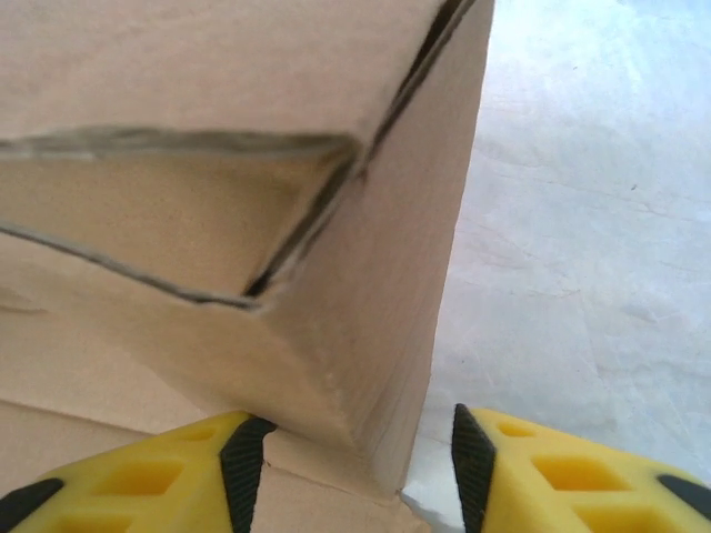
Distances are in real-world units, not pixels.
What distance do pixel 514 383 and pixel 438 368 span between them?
0.034 meters

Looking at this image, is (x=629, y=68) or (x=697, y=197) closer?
(x=697, y=197)

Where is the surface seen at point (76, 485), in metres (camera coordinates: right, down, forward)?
(-0.039, 0.031, 0.061)

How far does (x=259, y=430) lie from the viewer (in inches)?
3.47

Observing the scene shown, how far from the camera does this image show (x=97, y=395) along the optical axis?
0.206 meters

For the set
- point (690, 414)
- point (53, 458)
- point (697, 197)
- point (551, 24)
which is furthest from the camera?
point (551, 24)

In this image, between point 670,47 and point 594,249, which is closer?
point 594,249

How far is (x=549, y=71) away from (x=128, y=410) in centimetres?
30.5

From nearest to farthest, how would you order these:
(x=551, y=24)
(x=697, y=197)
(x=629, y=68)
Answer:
(x=697, y=197) → (x=629, y=68) → (x=551, y=24)

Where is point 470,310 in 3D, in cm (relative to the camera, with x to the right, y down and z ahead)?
(5.8, 2.0, 21.0)

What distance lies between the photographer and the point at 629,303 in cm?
20.2

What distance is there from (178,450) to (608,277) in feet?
0.679

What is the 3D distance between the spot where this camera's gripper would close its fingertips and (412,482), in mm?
104

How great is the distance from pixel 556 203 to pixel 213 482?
0.723 feet

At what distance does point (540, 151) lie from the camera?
247mm

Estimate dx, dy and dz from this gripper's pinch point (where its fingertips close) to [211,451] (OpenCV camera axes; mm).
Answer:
(-24, -5, -23)

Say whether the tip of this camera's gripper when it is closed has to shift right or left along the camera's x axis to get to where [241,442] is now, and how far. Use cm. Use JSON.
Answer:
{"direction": "left", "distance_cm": 2.1}

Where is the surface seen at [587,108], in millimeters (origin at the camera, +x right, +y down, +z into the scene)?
(140, -95, 257)

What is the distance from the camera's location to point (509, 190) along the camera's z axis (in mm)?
237

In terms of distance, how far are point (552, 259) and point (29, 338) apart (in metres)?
0.271

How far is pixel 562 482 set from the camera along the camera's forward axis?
2.79 inches

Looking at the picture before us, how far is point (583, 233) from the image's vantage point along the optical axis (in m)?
0.220

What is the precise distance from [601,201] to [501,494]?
0.685ft

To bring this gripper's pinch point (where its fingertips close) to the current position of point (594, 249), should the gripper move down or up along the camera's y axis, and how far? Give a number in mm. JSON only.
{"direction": "up", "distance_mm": 44}

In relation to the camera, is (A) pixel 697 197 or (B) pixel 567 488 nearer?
(B) pixel 567 488

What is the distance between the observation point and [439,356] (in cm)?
20.1

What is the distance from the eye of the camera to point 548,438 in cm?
7.3
